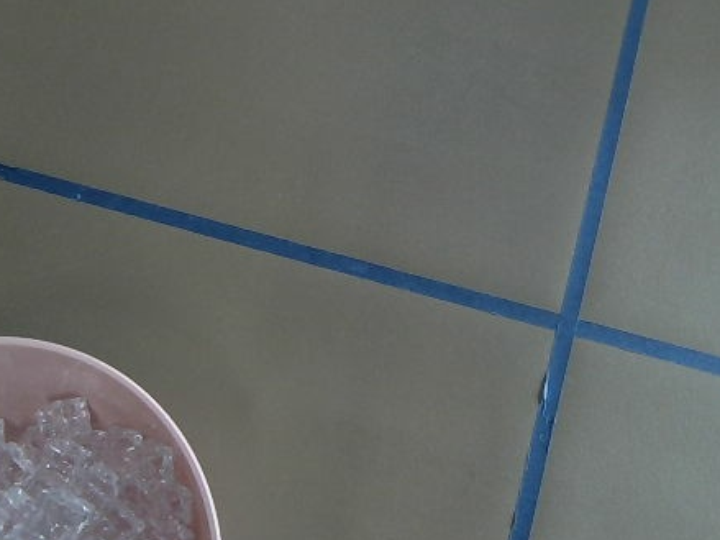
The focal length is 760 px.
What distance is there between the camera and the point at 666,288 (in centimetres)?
43.0

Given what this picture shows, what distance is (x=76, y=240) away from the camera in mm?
434

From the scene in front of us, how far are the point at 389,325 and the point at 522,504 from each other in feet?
0.39

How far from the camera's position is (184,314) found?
0.42 m

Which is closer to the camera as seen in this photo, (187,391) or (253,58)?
(187,391)

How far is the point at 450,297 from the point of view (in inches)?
16.86

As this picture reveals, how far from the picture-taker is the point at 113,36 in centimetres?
46.8

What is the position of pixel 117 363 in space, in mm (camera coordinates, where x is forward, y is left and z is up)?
(416, 135, -52)

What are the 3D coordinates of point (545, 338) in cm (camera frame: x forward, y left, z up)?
(42.2, -10.3, -3.8)

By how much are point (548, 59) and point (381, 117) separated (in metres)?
0.11

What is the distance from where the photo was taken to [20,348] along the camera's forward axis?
32.6cm

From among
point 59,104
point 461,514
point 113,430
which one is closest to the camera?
point 113,430

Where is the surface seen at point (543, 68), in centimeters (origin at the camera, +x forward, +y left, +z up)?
(46.5, -11.1, 12.2)

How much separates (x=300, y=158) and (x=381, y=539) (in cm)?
21.9

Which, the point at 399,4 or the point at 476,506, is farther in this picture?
the point at 399,4

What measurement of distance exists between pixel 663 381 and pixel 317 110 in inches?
9.86

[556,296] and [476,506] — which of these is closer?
[476,506]

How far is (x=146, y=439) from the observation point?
0.37 metres

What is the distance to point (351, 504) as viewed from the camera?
398 mm

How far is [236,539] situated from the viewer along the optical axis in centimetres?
39.2

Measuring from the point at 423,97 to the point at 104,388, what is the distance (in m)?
0.25

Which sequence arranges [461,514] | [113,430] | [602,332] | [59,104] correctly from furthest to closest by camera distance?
1. [59,104]
2. [602,332]
3. [461,514]
4. [113,430]

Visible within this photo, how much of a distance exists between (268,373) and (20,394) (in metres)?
0.13
